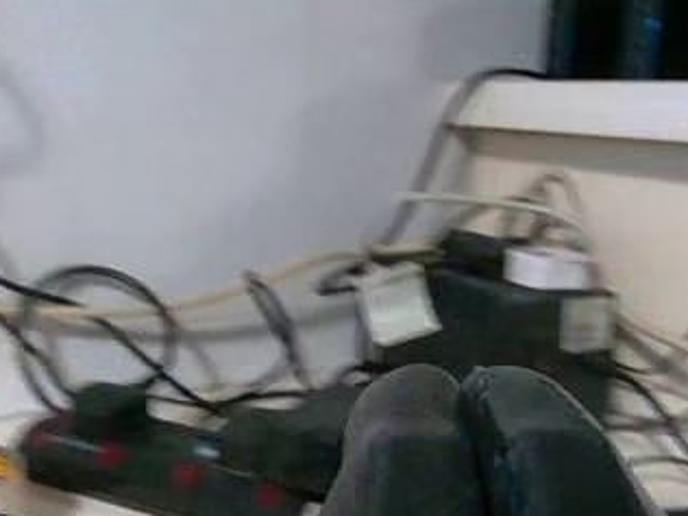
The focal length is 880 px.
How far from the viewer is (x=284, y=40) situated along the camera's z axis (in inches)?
26.77

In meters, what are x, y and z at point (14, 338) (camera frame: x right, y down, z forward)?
(-0.229, 0.057, 0.616)

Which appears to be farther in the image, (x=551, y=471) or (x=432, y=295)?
(x=432, y=295)

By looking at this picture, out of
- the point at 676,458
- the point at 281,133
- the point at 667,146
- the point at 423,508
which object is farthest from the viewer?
the point at 281,133

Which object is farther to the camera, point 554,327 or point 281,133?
point 281,133

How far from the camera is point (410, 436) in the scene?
0.247 feet

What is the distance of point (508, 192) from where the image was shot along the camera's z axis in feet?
2.386

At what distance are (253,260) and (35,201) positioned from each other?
165mm

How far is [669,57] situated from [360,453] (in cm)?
60.0

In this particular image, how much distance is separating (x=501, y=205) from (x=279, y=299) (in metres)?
0.185

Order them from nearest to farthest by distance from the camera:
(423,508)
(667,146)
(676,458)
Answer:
(423,508), (676,458), (667,146)

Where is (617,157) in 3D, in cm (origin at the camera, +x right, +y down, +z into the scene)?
(19.6, -7.1, 61.9)

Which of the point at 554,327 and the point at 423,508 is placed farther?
the point at 554,327

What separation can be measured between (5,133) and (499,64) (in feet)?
1.336

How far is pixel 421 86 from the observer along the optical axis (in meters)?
0.735

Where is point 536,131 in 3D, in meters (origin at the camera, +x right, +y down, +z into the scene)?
(0.148, -0.096, 0.670)

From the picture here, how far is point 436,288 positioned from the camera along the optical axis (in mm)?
586

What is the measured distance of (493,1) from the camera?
2.479 feet

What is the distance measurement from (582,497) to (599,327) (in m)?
0.517

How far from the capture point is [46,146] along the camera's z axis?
1.998ft

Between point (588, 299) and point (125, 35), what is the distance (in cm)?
36.4

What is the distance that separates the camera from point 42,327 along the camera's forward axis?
61.7cm

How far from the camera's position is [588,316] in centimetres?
55.3
